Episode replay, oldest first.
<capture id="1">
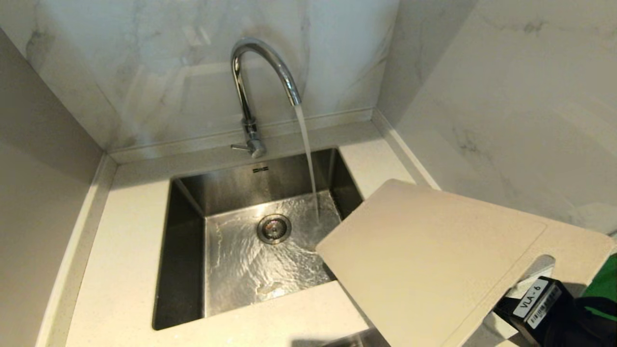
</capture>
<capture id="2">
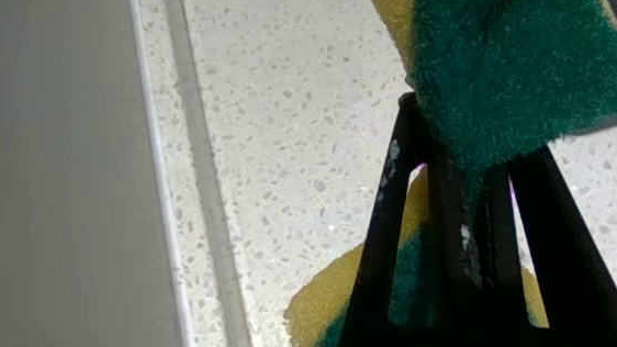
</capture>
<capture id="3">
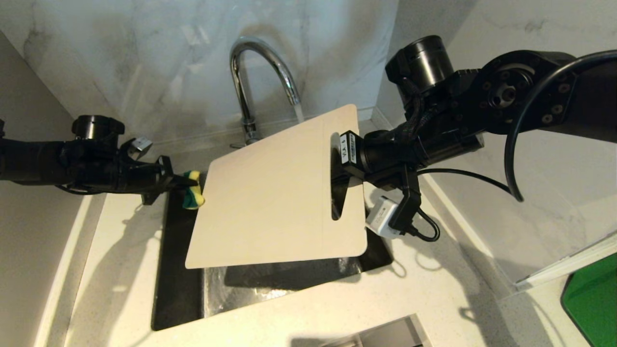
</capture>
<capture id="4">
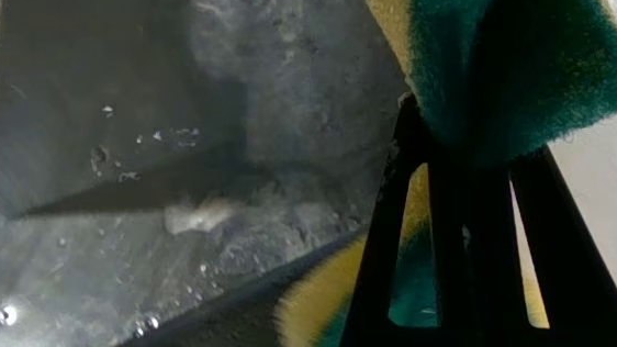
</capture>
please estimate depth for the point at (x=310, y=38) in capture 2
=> 372 mm
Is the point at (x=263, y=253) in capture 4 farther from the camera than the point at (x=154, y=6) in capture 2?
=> yes
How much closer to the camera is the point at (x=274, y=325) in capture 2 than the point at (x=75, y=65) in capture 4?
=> 76 mm
